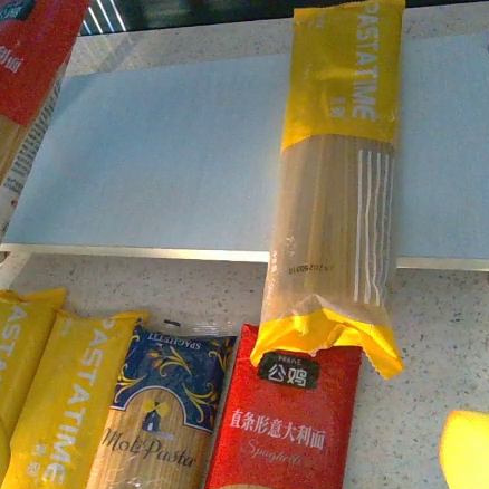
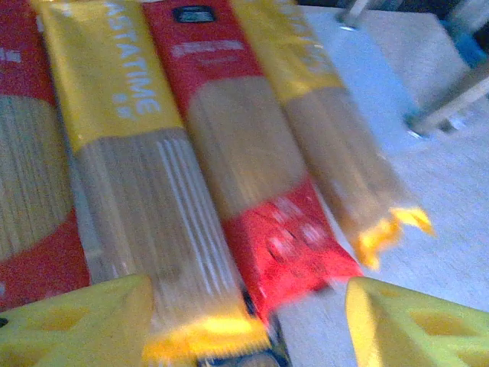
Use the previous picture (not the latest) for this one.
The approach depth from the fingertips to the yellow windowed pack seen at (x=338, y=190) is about 195 mm.
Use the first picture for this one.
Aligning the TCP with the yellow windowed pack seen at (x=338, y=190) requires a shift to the right.
